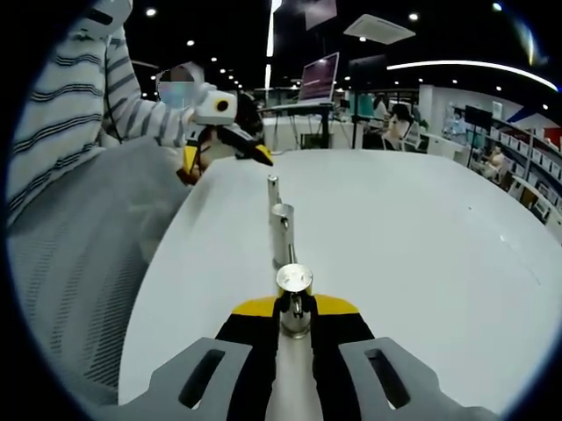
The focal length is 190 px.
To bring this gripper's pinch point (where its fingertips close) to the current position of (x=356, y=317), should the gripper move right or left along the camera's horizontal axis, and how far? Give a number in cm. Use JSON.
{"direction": "right", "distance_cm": 2.9}

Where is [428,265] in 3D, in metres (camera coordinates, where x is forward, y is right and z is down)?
(0.165, 0.158, 0.058)

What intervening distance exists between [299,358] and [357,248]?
0.136 metres

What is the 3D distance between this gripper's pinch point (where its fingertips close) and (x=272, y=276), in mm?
50

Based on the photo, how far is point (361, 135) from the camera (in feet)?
6.524

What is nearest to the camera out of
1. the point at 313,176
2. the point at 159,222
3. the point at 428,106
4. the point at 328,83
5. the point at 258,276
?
the point at 258,276

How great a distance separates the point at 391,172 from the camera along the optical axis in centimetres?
43.6

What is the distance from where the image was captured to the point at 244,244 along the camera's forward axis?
21.2cm

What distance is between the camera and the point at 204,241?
215 mm

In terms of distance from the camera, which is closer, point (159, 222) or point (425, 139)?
point (159, 222)

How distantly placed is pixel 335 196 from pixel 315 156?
0.282m

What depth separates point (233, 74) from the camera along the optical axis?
414.2 centimetres

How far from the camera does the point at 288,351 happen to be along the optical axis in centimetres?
10.8

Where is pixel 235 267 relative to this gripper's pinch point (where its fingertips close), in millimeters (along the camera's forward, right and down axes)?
(55, -60, -7)

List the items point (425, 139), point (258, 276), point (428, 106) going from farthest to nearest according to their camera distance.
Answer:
point (428, 106), point (425, 139), point (258, 276)

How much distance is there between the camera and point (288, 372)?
0.304 ft

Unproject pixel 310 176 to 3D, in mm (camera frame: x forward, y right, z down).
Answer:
(397, 44, -82)

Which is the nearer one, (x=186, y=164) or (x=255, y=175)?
(x=186, y=164)

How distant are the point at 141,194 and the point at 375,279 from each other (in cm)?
34.6

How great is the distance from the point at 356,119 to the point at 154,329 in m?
2.099

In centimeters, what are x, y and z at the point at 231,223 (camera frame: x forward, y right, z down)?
(25.0, -8.1, 1.2)

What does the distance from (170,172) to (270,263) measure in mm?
295

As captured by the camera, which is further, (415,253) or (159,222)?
(159,222)

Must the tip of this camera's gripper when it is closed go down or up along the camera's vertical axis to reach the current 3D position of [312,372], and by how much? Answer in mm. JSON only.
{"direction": "down", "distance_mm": 45}

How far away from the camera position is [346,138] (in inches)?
76.67

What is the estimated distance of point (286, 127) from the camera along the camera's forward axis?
1952 millimetres

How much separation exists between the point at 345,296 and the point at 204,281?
135 millimetres
